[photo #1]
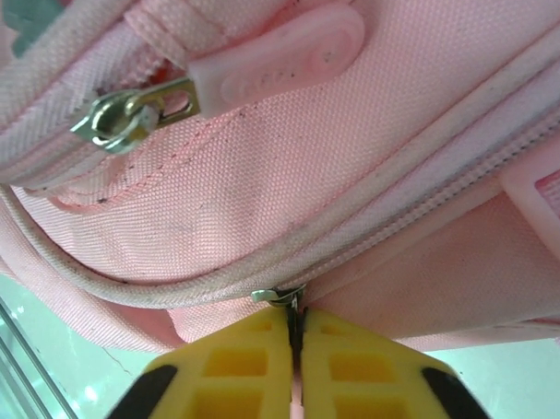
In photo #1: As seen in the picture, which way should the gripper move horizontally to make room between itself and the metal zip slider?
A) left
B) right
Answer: B) right
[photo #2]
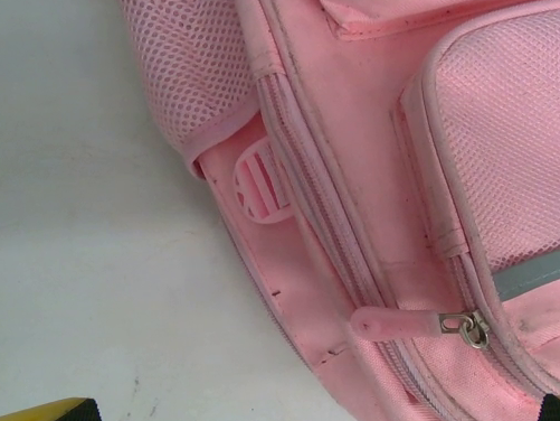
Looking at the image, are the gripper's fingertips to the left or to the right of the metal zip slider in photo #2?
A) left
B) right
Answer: A) left
